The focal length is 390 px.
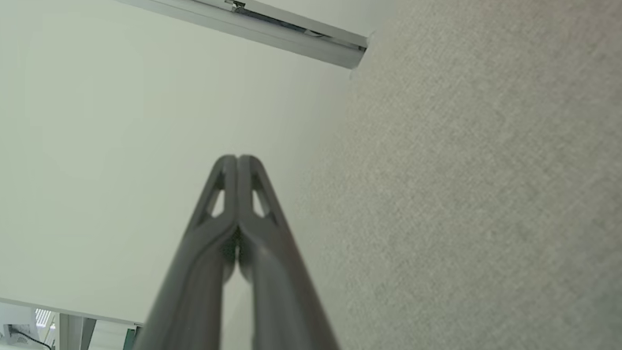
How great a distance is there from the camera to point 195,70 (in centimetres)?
68.6

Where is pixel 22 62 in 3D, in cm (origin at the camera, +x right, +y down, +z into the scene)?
(-53.5, -20.8, 62.5)

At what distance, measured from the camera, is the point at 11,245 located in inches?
36.12

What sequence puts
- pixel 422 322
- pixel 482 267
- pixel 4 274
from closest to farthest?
1. pixel 482 267
2. pixel 422 322
3. pixel 4 274

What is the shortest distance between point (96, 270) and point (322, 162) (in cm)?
89.7

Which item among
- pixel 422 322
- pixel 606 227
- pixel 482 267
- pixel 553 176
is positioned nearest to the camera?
pixel 606 227

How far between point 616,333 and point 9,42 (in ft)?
2.747

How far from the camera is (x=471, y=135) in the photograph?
228 millimetres

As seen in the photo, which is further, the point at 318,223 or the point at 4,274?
the point at 4,274

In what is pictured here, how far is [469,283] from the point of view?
0.207 metres

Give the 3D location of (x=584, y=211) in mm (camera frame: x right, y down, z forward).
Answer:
(104, 14, 167)

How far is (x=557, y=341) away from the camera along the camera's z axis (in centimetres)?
16.6

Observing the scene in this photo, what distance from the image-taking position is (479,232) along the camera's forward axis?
20.8 cm

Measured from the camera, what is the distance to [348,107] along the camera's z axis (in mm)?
405

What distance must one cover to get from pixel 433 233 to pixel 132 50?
2.036ft

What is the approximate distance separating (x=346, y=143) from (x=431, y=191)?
5.74 inches

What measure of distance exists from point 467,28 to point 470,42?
1.2cm

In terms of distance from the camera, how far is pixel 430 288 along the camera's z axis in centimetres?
22.9

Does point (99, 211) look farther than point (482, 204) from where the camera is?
Yes

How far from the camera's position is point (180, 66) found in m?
0.678

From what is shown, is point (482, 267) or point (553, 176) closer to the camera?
point (553, 176)

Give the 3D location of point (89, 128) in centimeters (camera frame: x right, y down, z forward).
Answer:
(-45.7, -9.6, 73.3)

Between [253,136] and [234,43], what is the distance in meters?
0.202
